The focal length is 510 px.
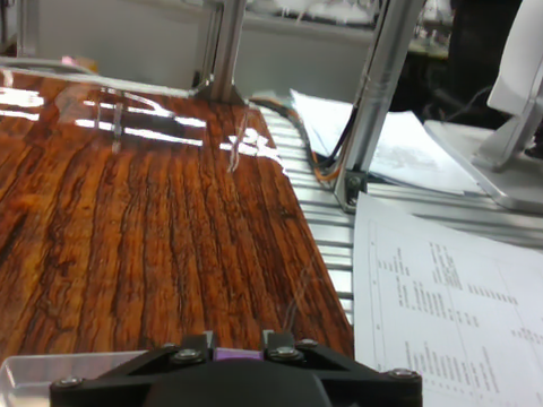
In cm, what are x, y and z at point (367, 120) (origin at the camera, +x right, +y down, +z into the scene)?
(10.3, -9.0, 55.8)

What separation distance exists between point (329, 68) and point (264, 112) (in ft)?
4.746

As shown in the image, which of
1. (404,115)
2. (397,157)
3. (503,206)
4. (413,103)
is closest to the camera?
(503,206)

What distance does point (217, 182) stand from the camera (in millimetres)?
563

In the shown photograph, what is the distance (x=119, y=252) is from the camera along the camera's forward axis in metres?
0.415

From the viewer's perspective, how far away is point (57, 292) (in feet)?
1.183

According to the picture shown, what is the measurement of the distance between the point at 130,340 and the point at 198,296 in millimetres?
68

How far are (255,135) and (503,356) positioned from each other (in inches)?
16.78

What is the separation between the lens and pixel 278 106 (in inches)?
33.10

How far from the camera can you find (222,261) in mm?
436

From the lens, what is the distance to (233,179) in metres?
0.580

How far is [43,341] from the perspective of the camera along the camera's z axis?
1.051 feet

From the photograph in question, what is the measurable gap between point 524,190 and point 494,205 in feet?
0.202

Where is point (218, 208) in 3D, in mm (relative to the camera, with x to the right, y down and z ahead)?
(-53, 5, 514)

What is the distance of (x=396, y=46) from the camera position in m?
0.522

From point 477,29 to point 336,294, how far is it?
1914 mm

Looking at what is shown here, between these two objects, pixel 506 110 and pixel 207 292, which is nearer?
pixel 207 292

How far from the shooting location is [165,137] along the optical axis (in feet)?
2.101

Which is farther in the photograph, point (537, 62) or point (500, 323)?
point (537, 62)

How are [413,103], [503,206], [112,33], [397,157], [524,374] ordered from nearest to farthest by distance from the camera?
[524,374]
[503,206]
[397,157]
[112,33]
[413,103]

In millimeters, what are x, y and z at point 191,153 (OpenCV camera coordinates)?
(-97, -61, 617)

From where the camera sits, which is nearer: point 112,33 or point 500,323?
point 500,323

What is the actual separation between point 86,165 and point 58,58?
5.708 feet
